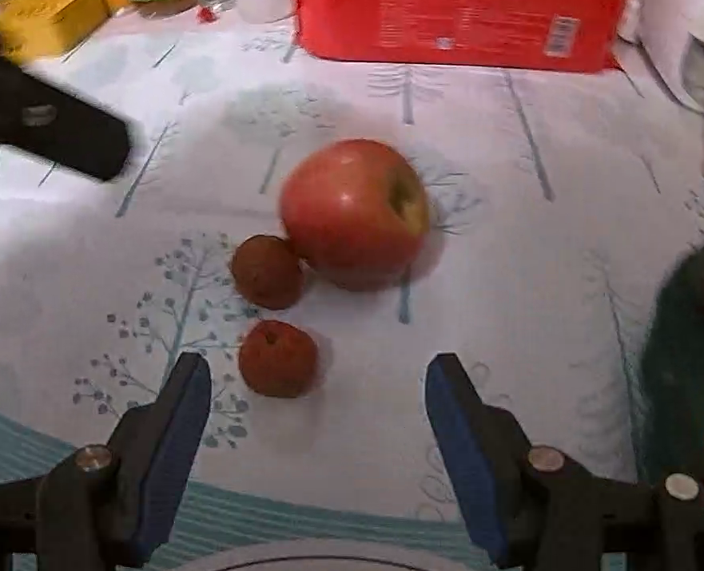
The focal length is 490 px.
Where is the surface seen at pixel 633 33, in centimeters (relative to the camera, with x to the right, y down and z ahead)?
(31.1, -25.9, 41.1)

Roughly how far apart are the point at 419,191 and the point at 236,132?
151 mm

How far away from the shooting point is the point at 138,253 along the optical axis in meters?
0.241

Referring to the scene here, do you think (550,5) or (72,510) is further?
(550,5)

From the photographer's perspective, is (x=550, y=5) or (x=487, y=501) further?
(x=550, y=5)

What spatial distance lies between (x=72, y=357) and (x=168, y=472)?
0.502ft

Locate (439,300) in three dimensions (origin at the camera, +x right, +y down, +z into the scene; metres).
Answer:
(0.041, 0.007, 0.228)

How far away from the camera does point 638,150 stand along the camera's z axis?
1.001 ft

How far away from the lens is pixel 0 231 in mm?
247

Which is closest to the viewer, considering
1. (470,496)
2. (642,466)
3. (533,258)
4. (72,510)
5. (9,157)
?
(72,510)

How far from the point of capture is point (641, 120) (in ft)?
1.080

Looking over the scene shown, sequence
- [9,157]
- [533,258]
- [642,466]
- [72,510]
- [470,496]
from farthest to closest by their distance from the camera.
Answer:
[9,157], [533,258], [642,466], [470,496], [72,510]

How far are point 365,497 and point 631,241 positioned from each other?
0.204 m

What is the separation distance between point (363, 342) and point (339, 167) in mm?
76

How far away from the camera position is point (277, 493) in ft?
0.568

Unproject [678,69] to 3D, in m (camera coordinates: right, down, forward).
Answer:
(0.287, -0.175, 0.321)

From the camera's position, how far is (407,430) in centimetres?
19.0

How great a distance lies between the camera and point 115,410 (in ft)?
0.619

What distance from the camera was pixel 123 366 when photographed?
202 mm

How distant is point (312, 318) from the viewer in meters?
0.221

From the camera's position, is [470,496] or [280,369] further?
[280,369]

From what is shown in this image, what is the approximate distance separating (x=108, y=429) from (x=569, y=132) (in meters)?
0.336

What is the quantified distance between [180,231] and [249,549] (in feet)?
0.544
